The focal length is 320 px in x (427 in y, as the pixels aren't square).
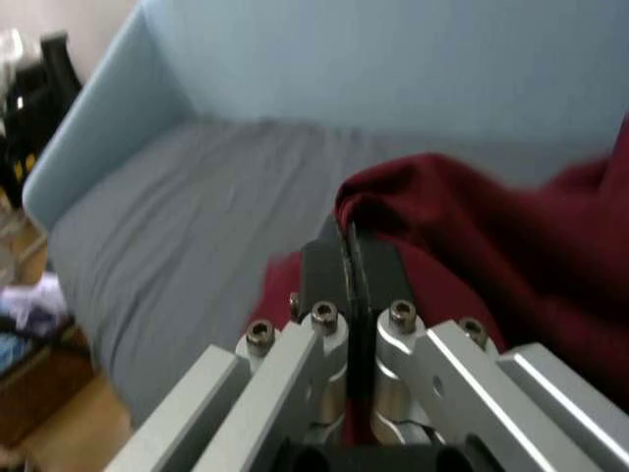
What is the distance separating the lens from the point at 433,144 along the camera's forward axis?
1.931ft

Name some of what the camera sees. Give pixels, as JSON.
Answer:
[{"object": "red cloth", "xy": [490, 245]}]
